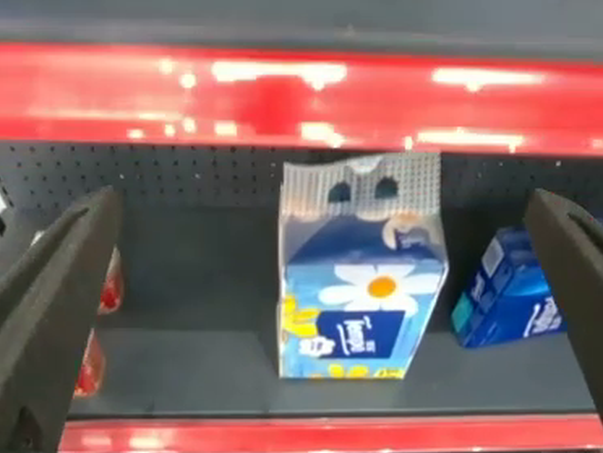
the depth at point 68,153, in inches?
25.7 inches
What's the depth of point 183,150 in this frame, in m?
0.662 meters
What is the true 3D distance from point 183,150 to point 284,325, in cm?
28.3 centimeters
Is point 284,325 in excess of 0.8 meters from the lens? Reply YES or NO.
NO
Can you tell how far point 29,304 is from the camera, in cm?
8.7 centimeters
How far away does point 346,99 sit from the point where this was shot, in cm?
23.7 centimeters
